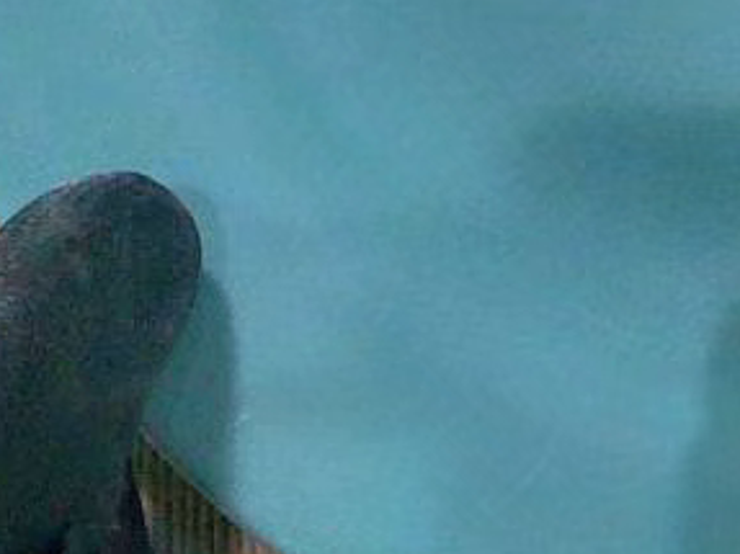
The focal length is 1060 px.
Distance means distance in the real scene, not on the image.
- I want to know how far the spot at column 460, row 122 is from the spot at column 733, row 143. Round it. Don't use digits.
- Three centimetres.
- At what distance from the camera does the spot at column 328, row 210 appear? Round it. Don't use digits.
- Twelve centimetres.
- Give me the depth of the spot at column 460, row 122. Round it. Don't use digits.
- Twelve centimetres.
